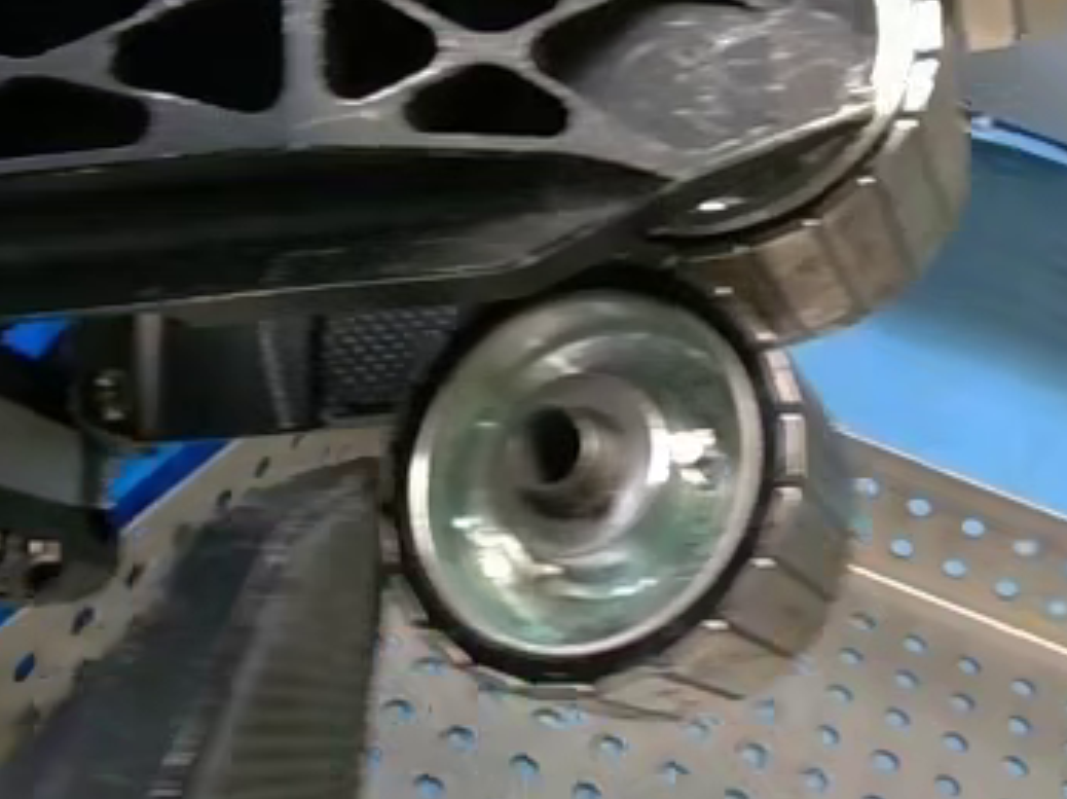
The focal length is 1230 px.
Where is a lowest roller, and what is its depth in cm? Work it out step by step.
Pixel: (599, 479)
Edge pixels: (396, 498), (846, 498)
Span in the image = 846 - 396 = 450 px
Physical span ≈ 3.8 cm
Distance from the camera = focal length × physical span / span in the image = 1230 × 3.8 / 450 = 10.4 cm
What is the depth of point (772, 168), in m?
0.093
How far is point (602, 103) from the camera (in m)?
0.088
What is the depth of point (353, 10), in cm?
8.5
